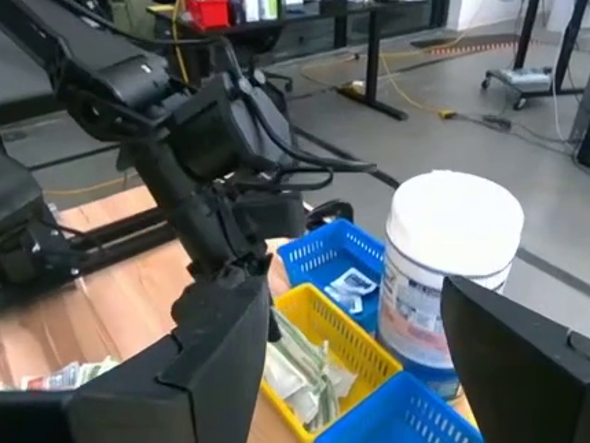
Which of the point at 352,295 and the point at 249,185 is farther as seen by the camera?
the point at 352,295

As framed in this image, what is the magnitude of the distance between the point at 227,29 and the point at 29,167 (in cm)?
144.7

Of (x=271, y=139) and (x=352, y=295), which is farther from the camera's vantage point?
(x=352, y=295)

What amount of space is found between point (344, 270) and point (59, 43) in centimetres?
41.0

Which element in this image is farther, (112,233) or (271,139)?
(112,233)

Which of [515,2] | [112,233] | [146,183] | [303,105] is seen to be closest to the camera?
[146,183]

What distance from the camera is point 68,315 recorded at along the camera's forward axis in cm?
55.6

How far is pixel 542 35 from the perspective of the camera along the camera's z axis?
4.476m

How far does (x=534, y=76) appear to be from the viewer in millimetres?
3276

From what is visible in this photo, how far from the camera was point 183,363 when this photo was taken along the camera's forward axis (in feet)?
0.212

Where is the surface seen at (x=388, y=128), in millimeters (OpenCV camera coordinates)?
(642, -635, 3000)

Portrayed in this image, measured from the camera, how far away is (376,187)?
2.386 meters

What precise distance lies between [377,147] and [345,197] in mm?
625

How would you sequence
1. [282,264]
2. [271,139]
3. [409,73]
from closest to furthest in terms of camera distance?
1. [271,139]
2. [282,264]
3. [409,73]

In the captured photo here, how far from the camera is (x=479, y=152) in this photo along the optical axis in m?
2.713

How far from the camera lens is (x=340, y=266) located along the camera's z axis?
0.605 metres

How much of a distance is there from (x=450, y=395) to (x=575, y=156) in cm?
277.2

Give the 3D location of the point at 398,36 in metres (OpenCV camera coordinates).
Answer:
(1.179, -2.108, 4.964)

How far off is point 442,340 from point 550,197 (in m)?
2.279

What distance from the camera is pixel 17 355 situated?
1.665 ft

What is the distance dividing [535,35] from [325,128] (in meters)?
3.047

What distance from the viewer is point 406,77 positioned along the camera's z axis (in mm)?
3881

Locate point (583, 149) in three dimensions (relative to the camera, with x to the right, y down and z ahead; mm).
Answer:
(1720, -430, 2532)
